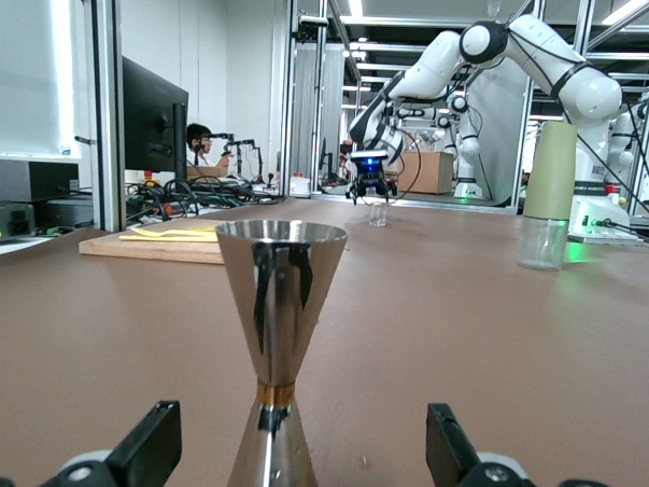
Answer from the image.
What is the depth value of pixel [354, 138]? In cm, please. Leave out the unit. 113.5
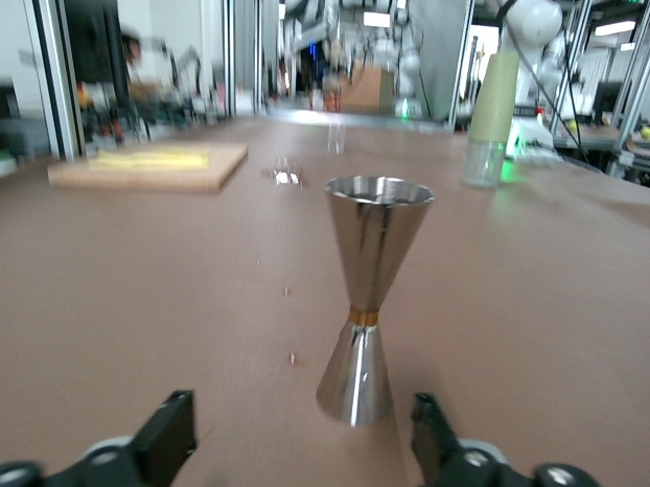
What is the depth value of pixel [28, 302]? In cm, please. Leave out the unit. 28.1
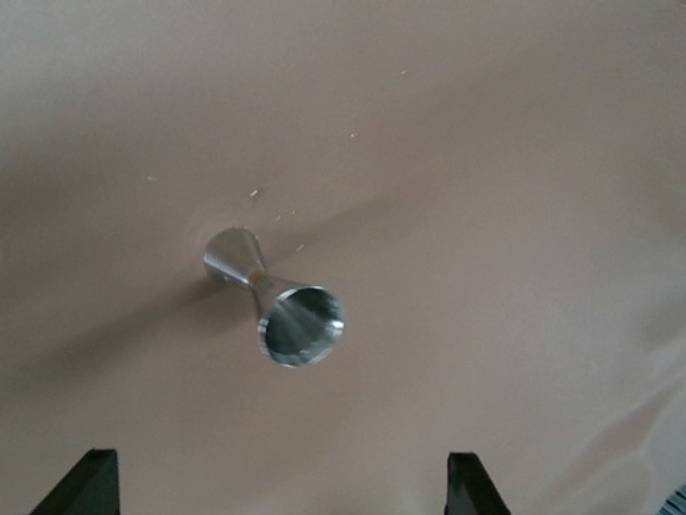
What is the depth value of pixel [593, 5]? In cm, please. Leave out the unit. 48.1
